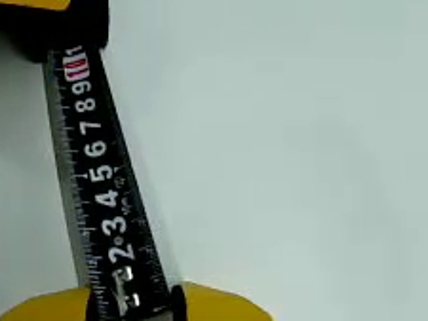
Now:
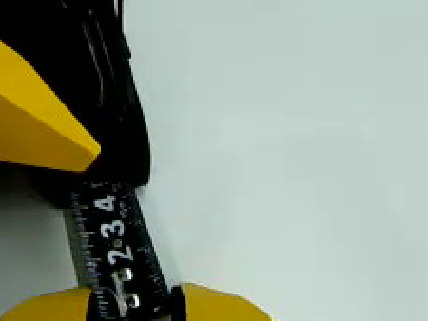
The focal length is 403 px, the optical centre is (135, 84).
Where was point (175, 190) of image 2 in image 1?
[134, 58]
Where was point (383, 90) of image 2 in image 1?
[328, 0]
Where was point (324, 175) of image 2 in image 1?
[264, 56]
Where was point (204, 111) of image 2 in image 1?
[164, 2]
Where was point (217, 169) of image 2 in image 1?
[171, 45]
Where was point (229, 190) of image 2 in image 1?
[179, 60]
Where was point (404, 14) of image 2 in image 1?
out of view
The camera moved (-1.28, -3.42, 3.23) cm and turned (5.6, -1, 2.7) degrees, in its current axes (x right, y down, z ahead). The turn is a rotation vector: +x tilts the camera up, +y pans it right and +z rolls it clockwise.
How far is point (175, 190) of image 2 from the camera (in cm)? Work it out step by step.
Same point in image 1: (134, 58)
Lens distortion: small
With the camera's turn undone = (134, 58) rotated by (-5.6, 1, -2.7) degrees = (141, 97)
Disparity in y = 97 - 190 = -93 px
Pixels from centre = 97 - 84 = 13 px
Depth = (focal length × move down - pixels from centre × move ahead) / disparity = (403 × (-3.42) - 13 × 3.23) / (-93) = (-1378.26 - 41.99) / (-93) = -1420.25 / (-93) = 15.3 cm
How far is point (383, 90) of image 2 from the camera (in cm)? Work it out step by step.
Same point in image 1: (328, 0)
Lens distortion: too large to triangulate
Depth ≈ 16.8 cm
